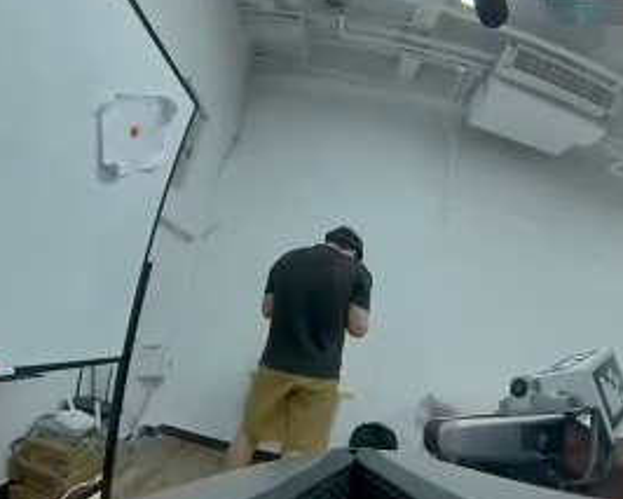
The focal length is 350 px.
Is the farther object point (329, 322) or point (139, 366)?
point (139, 366)

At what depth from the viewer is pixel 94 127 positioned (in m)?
0.80

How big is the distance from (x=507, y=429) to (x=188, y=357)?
2.64 meters

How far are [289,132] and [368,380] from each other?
208.8 cm

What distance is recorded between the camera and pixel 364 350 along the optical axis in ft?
8.13

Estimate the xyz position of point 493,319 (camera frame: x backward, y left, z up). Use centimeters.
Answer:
(-248.3, -139.9, -53.7)

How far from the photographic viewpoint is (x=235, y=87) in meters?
2.76

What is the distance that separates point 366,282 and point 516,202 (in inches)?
73.53

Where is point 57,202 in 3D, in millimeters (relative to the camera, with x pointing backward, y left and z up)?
(-731, 580, 113)

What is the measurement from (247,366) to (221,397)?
29.9cm

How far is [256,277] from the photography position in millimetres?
2647

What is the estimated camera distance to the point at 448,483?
77mm

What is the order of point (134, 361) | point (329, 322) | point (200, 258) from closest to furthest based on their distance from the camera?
point (329, 322) → point (134, 361) → point (200, 258)

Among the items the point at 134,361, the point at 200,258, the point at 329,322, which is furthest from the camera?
the point at 200,258

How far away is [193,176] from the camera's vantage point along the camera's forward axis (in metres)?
2.45

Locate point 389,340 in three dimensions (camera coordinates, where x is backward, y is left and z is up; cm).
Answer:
(-248.3, -56.9, -67.0)

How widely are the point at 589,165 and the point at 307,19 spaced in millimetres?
2789

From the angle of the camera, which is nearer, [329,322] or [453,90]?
[329,322]

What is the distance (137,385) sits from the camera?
86.91 inches

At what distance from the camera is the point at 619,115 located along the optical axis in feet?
7.46

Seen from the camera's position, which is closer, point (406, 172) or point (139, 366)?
point (139, 366)

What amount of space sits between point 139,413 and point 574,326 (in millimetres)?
3468

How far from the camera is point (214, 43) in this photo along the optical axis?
2248mm
